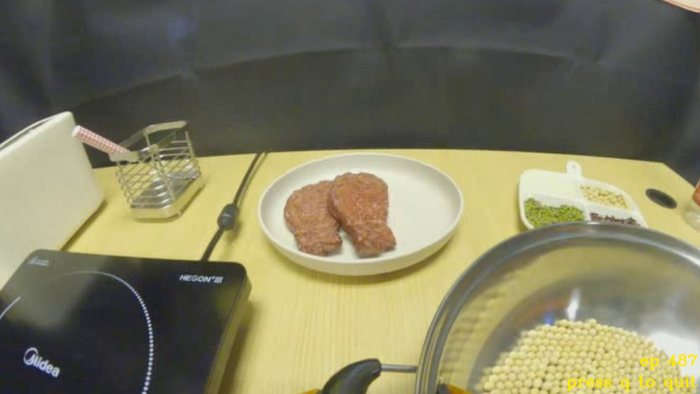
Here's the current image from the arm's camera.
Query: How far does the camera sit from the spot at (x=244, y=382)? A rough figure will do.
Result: Estimated at 20 cm.
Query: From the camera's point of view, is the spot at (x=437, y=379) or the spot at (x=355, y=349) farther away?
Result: That's the spot at (x=355, y=349).
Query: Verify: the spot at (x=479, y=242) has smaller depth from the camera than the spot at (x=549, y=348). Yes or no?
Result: no
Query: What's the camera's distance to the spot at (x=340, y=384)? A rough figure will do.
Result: It's roughly 12 cm from the lens.
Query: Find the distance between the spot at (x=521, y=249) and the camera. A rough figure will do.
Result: Approximately 19 cm.
